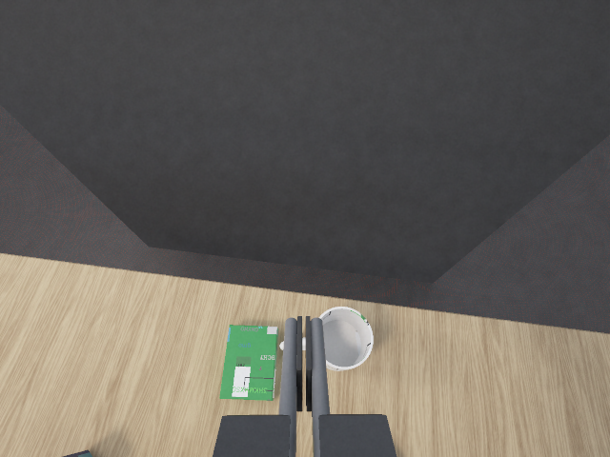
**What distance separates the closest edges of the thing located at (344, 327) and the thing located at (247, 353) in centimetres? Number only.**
0.8

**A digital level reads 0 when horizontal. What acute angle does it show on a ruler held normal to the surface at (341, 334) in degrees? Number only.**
90

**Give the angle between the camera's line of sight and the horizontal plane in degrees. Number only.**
63

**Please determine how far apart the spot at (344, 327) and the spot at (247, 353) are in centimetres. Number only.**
13.5

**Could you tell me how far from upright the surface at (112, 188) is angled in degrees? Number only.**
0

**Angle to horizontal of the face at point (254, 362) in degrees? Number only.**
0

